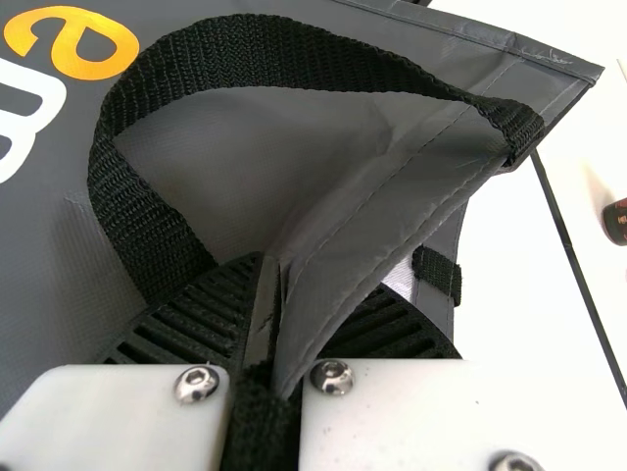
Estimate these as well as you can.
Estimate depth: the point at (551, 318). Give it in mm.
Answer: 434 millimetres.
Measure the point at (551, 318) to the point at (564, 134), straight line. Give it in mm.
Answer: 273 millimetres.
Which has the lower depth value, the point at (613, 298) or the point at (476, 295)?
Answer: The point at (476, 295).
